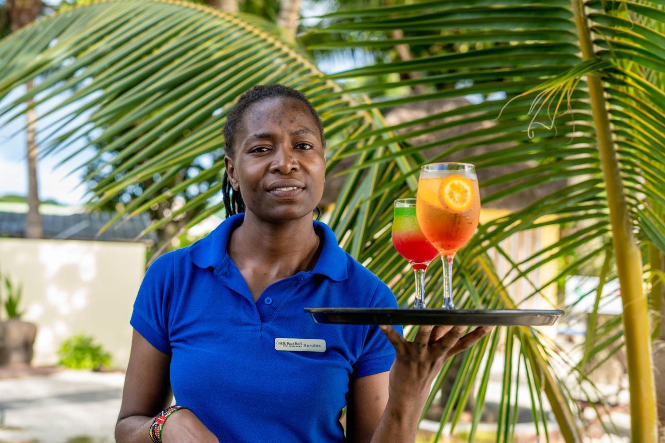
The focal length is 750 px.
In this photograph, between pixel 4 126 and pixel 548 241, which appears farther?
pixel 548 241

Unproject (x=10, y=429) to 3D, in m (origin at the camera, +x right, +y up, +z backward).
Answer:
(-3.07, -1.98, -7.18)

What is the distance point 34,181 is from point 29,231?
91 cm

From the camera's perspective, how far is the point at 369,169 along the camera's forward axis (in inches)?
98.4

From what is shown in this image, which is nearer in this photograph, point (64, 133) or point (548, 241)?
point (64, 133)

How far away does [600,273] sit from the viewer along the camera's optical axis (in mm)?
2316

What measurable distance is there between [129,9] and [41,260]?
11.4m

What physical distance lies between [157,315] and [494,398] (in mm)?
7717

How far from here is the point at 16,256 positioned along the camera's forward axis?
1293cm

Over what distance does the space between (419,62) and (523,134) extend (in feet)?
1.40

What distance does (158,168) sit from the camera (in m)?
2.12

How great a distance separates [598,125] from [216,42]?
4.26 feet

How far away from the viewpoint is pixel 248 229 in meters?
1.68

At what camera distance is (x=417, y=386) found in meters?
1.32

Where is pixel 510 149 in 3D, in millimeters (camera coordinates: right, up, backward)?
(477, 194, -2025)

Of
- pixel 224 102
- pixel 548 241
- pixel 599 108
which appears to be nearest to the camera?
pixel 599 108

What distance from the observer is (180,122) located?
2307 mm

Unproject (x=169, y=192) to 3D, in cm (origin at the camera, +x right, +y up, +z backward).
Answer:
(-47, 8, -218)

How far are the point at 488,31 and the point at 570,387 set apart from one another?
698cm

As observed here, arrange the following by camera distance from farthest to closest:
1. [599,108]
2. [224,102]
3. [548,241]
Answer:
[548,241] > [224,102] > [599,108]

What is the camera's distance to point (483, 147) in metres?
6.47

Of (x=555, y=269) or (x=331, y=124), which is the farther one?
(x=555, y=269)

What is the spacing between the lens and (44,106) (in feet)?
15.3
